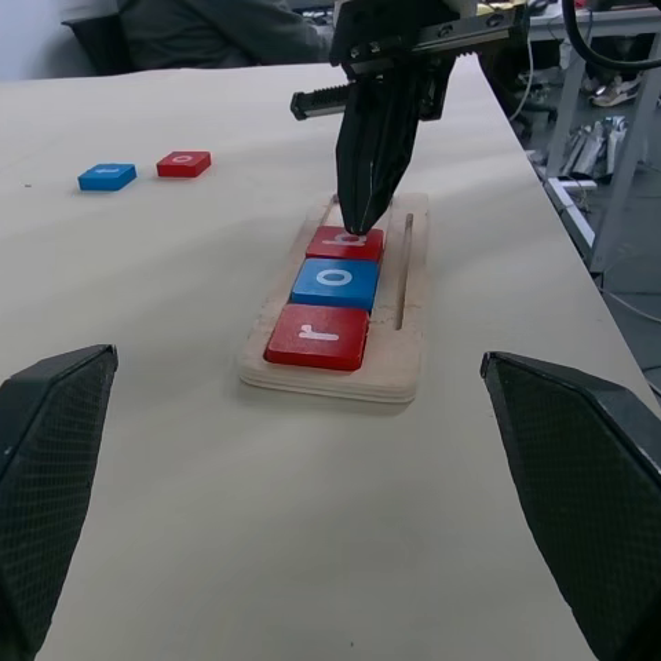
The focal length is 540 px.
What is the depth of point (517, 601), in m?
0.096
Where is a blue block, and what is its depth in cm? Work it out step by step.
Position in the image: (336, 282)
Edge pixels: (297, 278), (375, 286)
Apparent size = sqrt((375 - 297)**2 + (286 - 278)**2) = 78 px
Physical size ~ 2.9 cm
Distance = focal length * physical size / apparent size = 540 * 2.9 / 78 = 20.1 cm
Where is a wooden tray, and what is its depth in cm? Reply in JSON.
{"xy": [389, 372], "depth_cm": 16.5}
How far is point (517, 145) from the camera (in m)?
0.354
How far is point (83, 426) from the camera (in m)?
0.082
